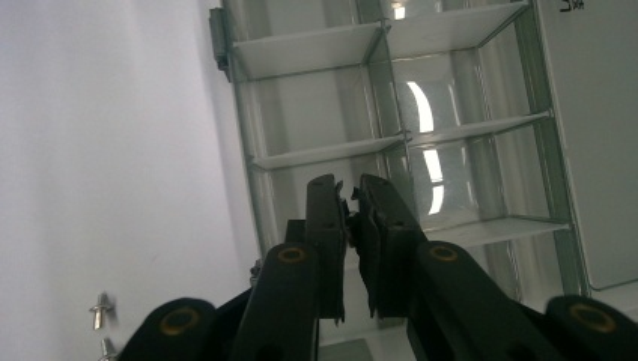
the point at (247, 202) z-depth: 17 cm
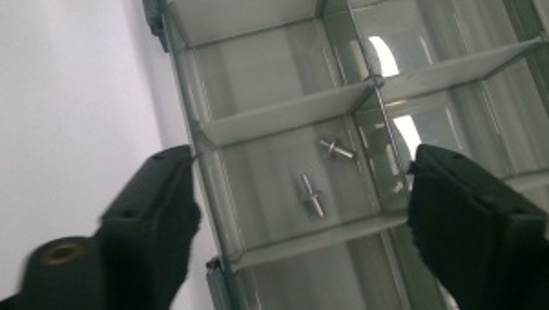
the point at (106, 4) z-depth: 19 cm
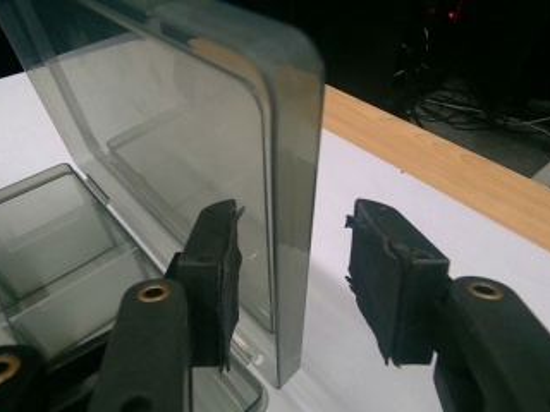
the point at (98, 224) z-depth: 22 cm
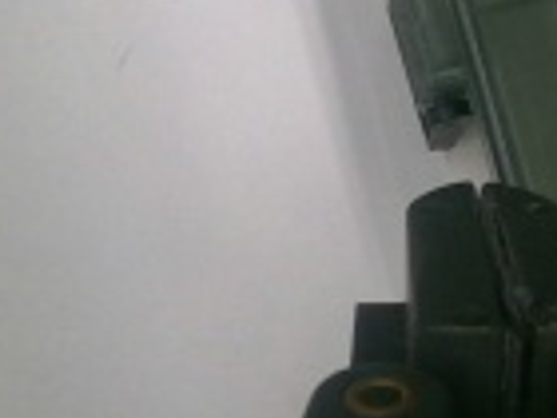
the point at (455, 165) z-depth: 15 cm
